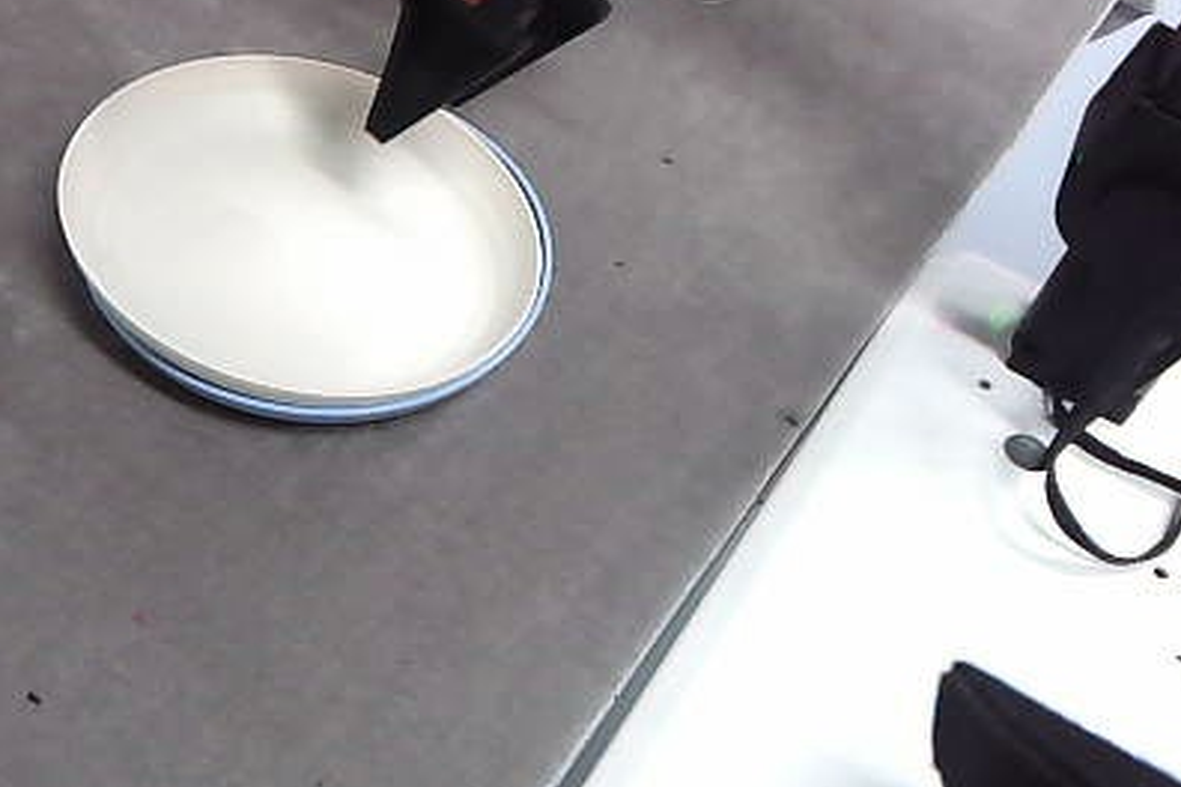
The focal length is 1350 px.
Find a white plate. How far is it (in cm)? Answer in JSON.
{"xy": [308, 263], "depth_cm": 58.3}
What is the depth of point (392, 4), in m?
0.72
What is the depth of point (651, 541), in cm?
52.6
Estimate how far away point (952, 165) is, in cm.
69.6
